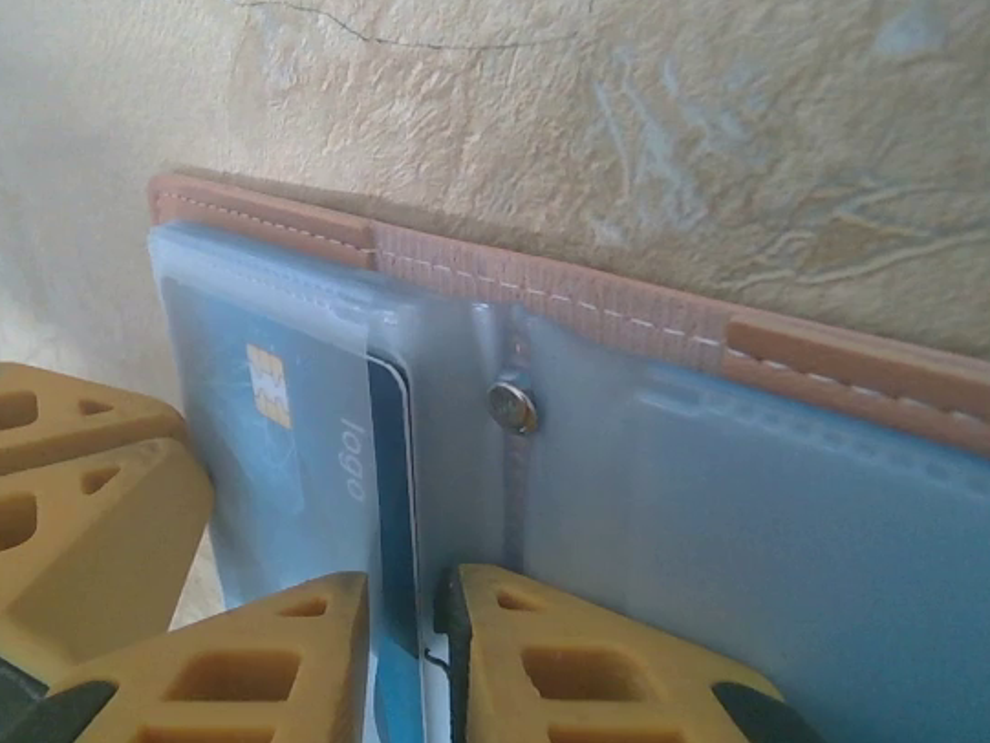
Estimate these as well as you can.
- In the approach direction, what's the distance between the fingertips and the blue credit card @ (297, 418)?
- around 1.5 cm
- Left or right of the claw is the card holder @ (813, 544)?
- right
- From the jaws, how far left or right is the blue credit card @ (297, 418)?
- left by 1.6 cm
